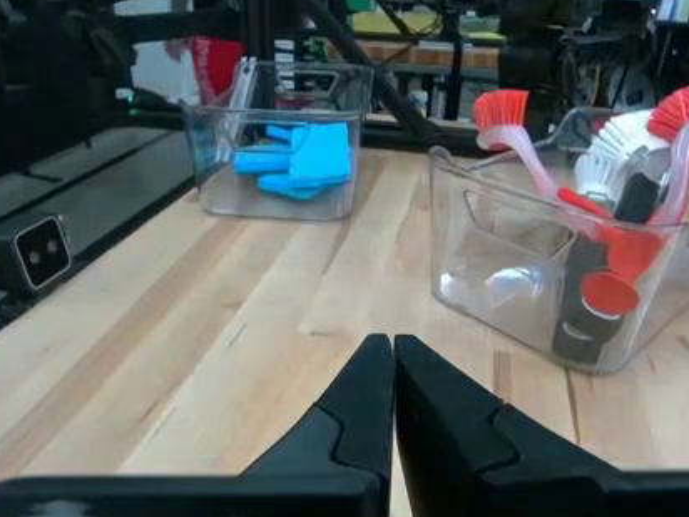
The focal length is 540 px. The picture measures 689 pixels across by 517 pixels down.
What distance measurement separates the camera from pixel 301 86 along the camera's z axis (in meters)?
0.693

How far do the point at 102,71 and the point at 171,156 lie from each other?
252.4 centimetres

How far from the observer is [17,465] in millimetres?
267

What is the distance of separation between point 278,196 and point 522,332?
0.849ft

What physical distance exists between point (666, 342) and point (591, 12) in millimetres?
396

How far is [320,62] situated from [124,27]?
0.996ft

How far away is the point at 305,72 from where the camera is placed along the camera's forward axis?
686mm

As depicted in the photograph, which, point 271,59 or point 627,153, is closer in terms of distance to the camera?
point 627,153

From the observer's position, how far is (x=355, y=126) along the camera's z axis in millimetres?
496

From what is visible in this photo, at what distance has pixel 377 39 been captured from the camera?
66.33 inches

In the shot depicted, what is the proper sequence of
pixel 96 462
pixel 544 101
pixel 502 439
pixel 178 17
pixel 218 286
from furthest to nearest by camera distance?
pixel 178 17 > pixel 544 101 > pixel 218 286 > pixel 96 462 > pixel 502 439

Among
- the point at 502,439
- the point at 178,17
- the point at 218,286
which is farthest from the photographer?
the point at 178,17

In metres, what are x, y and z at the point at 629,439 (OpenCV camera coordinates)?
(0.153, 0.097, 0.285)

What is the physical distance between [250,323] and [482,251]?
163 mm

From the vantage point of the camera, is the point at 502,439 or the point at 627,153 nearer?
the point at 502,439

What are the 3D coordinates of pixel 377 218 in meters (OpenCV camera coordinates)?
(0.032, -0.039, 0.528)

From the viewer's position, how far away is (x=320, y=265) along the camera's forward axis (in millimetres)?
444

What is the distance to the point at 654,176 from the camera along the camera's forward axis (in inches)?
16.18

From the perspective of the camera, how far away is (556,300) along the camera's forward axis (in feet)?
1.071

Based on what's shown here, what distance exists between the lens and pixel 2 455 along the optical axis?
0.891ft

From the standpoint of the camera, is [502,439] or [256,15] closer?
[502,439]

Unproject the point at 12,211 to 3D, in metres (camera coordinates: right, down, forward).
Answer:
(-1.522, -0.214, 2.505)

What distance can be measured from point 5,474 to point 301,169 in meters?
0.321
